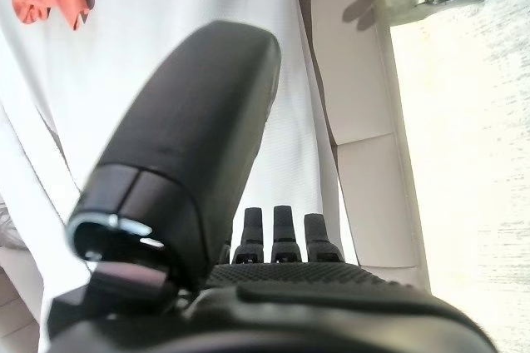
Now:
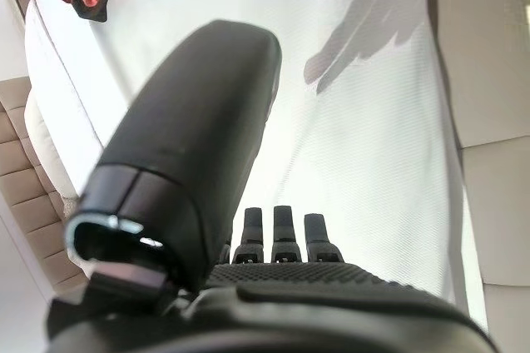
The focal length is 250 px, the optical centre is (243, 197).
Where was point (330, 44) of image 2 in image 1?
hidden
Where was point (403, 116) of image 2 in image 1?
[285, 110]
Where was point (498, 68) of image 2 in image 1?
[363, 71]
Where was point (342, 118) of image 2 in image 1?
hidden
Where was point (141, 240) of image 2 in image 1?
on the gripper
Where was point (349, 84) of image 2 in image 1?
hidden
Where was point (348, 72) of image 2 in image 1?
hidden
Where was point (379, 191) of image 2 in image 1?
[267, 179]
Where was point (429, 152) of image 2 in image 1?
[308, 145]
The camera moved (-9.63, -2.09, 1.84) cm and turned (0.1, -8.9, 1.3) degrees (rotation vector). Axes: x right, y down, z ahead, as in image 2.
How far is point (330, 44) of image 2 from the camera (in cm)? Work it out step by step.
In image 1: hidden, so can't triangulate
Depth ≈ 32.4 cm
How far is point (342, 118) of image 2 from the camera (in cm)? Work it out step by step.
In image 1: hidden, so can't triangulate
Depth ≈ 34.1 cm
